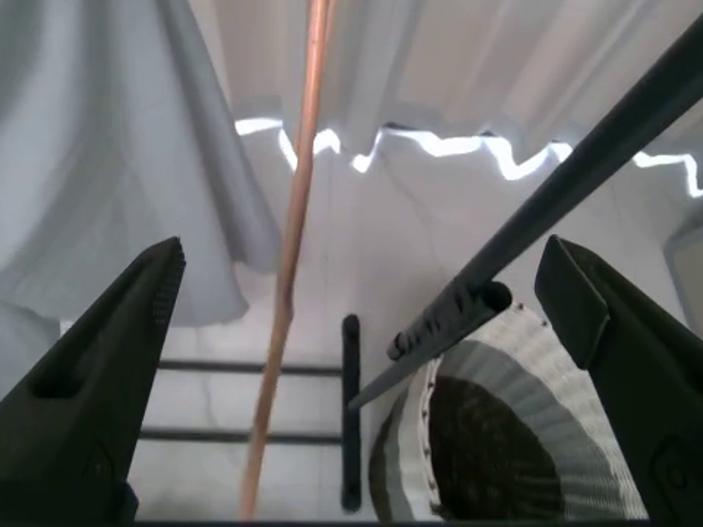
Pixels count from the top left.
**Question:** Which one is closer to the lens, the spot at 637,205 or the spot at 176,123, in this image?
**Answer:** It's the spot at 176,123.

**Question:** Depth reading at the spot at 264,346?
**Answer:** Looks like 1.069 m.

**Question:** Tell me how far it is between the spot at 176,123 and the spot at 44,72.
**Answer:** Approximately 0.124 m.

**Question:** Depth estimate for the spot at 397,204, please.
**Answer:** It's roughly 1.264 m from the lens.

